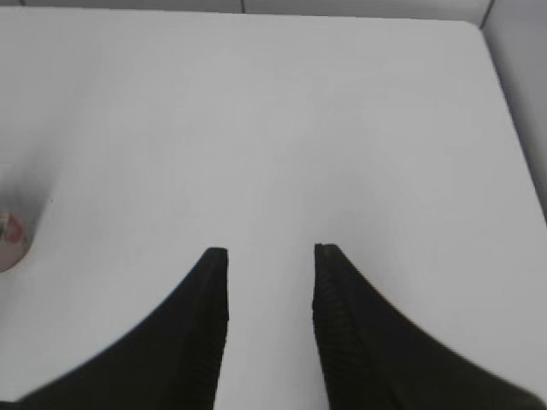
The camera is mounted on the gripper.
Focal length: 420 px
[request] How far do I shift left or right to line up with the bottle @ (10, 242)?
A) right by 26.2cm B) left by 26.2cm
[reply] B
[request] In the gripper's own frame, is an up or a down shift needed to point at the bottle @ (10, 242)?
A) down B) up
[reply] A
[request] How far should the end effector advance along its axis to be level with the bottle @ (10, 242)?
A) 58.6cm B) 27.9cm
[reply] B
